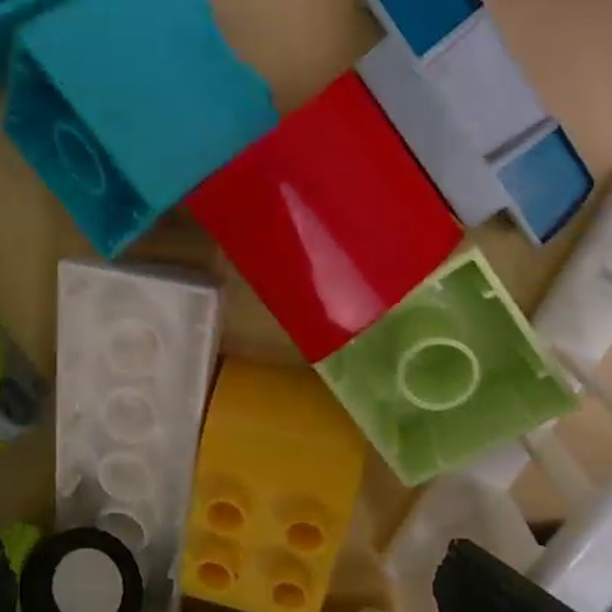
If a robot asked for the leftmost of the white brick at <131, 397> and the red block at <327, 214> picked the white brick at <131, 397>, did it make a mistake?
no
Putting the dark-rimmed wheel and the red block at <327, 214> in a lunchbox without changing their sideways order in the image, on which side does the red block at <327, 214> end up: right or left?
right
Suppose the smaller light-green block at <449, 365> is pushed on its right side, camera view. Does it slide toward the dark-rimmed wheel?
yes
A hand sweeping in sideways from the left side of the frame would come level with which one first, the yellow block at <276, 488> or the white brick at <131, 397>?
the white brick
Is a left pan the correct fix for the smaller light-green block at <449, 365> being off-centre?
no
